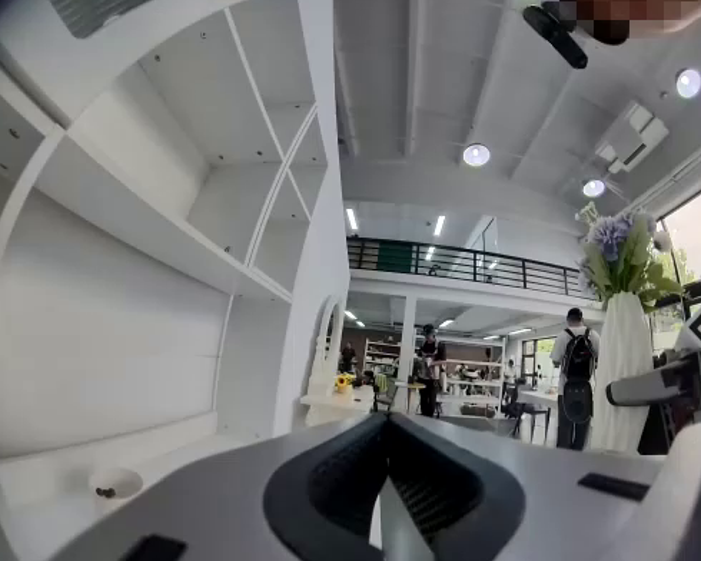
how far away is point x=391, y=248 from the camera in this shot
(in m)
Answer:
4.80
What is the depth separation between point x=346, y=379 and point x=495, y=126, the farther of the two? (in m)
Answer:
1.62
Of point x=517, y=334 and point x=441, y=129, which sits deeper in the scene?
Answer:
point x=517, y=334
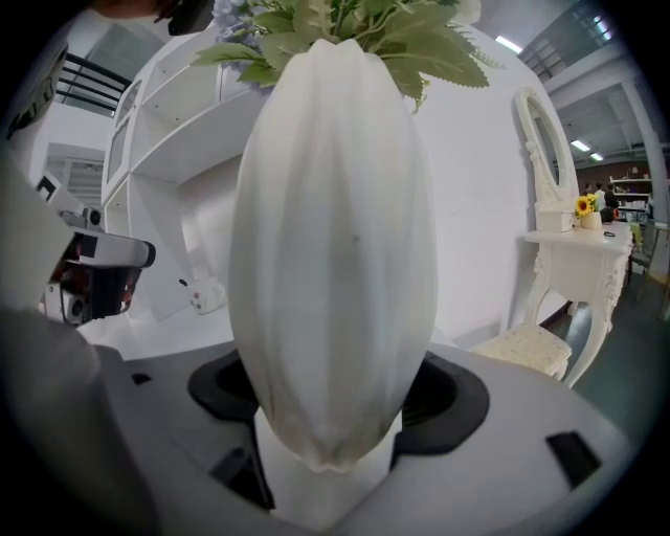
how far away is point x=222, y=264 from the camera in this shot
(in m)
Answer:
0.59
What is the depth separation between point x=238, y=150 and point x=203, y=252, the farther of the two? (in m)
Answer:
0.13
Of point x=459, y=271 and point x=210, y=149, which sits deeper in the scene?
Answer:
point x=459, y=271
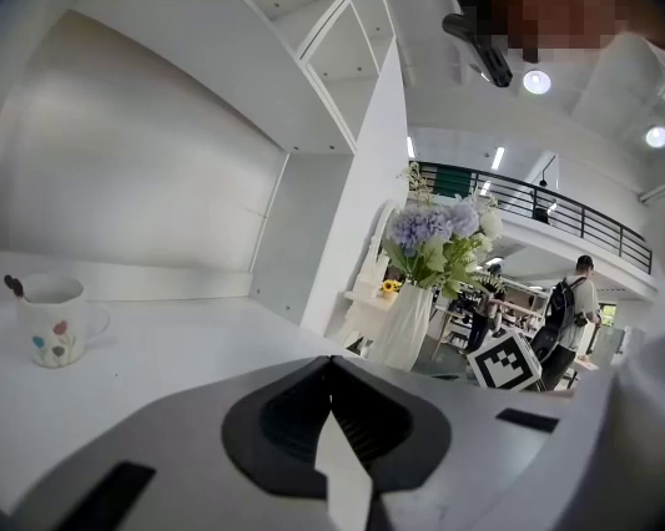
how far away is the vase at x=403, y=322 from the camera in this shot
(in m)
Answer:
0.29
What is the depth separation between point x=240, y=150 and point x=383, y=127, the farther of the two? (in m)
Answer:
0.64
Of point x=372, y=312 and point x=150, y=228, which sits deeper in the scene?
Answer:
point x=372, y=312
